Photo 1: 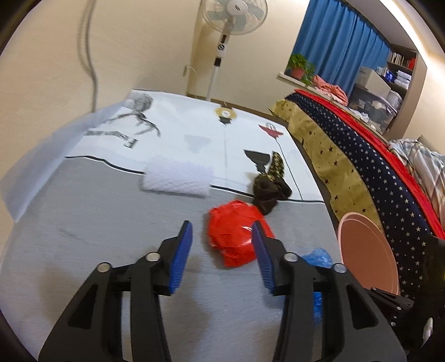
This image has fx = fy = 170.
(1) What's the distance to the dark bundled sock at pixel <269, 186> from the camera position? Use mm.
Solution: ~218 millimeters
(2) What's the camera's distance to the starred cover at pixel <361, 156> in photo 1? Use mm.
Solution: ~394 millimeters
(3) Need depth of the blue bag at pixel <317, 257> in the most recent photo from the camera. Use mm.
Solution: ~159 millimeters
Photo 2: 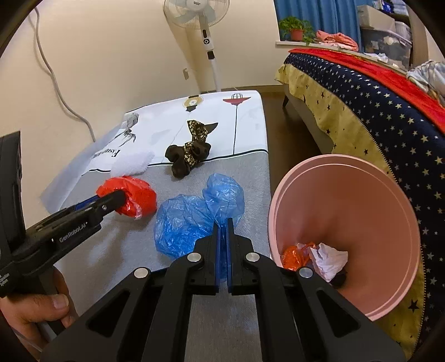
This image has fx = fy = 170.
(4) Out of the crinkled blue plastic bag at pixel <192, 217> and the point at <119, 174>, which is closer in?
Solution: the crinkled blue plastic bag at pixel <192, 217>
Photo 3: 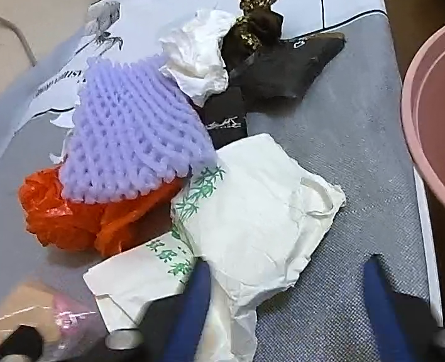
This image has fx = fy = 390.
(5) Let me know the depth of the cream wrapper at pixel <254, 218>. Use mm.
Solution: ~169 millimeters
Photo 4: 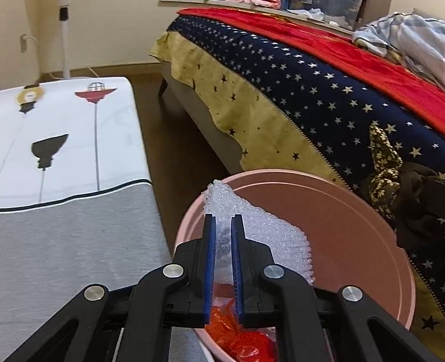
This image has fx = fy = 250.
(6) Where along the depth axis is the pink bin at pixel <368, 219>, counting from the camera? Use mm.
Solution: ~275 millimeters
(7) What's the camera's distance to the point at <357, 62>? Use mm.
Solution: ~313 millimeters
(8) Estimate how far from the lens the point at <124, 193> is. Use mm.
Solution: ~233 millimeters
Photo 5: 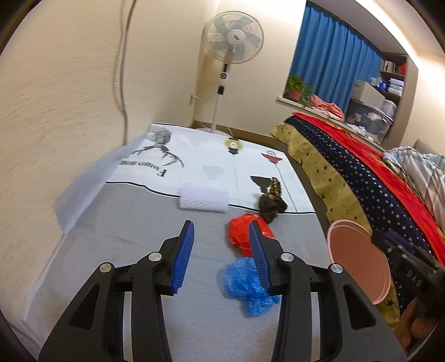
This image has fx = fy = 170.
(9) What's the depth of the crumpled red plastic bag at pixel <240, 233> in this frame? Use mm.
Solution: ~252 millimeters
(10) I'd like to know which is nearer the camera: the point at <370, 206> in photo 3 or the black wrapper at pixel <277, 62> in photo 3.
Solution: the point at <370, 206> in photo 3
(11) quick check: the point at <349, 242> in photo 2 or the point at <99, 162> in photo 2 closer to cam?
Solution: the point at <349, 242> in photo 2
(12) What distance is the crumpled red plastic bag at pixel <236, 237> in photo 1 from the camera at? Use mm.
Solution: ~165 millimeters
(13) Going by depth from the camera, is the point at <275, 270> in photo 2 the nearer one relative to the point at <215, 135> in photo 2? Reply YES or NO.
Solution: YES
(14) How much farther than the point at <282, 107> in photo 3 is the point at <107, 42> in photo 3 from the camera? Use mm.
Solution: ~261 millimeters
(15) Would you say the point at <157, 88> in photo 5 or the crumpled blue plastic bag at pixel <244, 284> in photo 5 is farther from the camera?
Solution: the point at <157, 88> in photo 5
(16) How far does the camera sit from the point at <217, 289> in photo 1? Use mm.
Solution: ~140 millimeters
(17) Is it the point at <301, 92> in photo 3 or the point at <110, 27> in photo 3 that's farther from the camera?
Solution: the point at <110, 27> in photo 3
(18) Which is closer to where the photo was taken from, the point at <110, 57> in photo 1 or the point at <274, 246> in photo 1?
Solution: the point at <274, 246> in photo 1
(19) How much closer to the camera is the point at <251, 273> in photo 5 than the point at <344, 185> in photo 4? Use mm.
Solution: 110 millimeters
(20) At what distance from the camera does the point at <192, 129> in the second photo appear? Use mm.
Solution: ~274 millimeters
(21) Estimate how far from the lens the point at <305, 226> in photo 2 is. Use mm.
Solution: ~348 millimeters
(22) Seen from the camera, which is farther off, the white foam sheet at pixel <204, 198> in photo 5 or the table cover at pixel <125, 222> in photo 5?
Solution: the white foam sheet
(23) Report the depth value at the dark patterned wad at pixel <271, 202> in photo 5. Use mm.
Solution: ~305 millimeters
